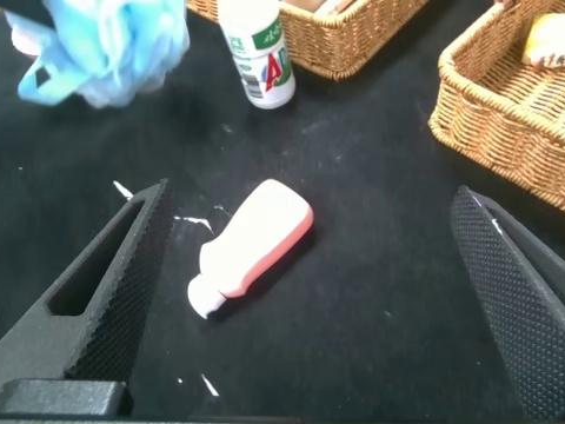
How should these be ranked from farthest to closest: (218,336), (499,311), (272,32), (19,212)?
(19,212) > (272,32) > (218,336) > (499,311)

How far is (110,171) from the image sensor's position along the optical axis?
395 millimetres

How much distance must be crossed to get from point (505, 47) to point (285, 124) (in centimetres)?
20.5

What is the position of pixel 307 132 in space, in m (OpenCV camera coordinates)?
(0.024, -0.075, 0.362)

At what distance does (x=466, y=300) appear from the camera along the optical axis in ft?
0.857

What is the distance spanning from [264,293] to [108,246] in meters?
0.212

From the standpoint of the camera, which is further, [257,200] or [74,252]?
[74,252]

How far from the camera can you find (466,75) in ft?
1.031

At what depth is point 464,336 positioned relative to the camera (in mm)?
251

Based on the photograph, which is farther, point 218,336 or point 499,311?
point 218,336

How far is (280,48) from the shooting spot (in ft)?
1.104

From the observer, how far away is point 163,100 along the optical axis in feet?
1.403

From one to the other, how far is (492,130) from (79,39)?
31.6 cm

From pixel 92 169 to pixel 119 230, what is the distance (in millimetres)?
346

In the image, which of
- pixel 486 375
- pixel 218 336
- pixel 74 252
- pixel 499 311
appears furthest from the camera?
pixel 74 252

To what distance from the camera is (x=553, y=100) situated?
31.2 centimetres

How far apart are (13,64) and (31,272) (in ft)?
1.141

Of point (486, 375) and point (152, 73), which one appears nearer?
point (486, 375)

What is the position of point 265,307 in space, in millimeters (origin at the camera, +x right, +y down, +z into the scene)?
(-13, 73, 291)

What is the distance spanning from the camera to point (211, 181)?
14.16 inches

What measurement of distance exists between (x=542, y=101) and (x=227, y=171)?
0.906 feet

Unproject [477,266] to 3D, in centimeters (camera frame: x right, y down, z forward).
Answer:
(5.4, 1.5, 10.5)

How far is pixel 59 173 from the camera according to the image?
0.409m
